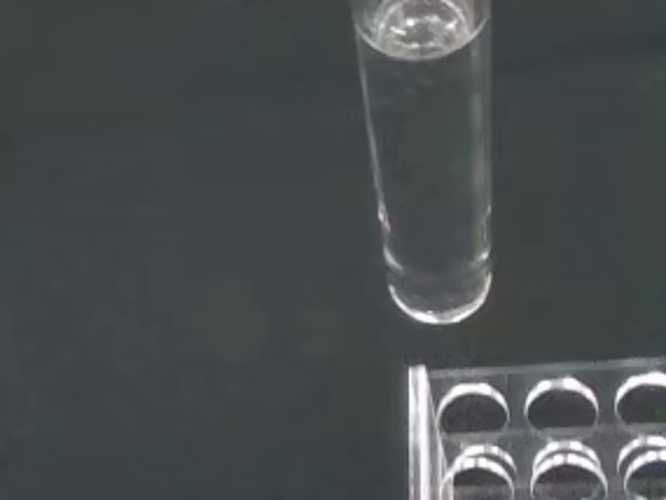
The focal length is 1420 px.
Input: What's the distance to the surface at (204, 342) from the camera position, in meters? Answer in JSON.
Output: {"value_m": 0.519}
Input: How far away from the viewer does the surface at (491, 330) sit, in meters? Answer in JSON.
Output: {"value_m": 0.504}
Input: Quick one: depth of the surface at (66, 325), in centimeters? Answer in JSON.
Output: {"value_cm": 53.2}
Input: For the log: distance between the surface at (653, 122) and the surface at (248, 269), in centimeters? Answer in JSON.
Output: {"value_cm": 16.2}
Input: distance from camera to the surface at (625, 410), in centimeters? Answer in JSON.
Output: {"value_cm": 47.7}
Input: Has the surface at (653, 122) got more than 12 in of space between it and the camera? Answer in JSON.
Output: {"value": true}
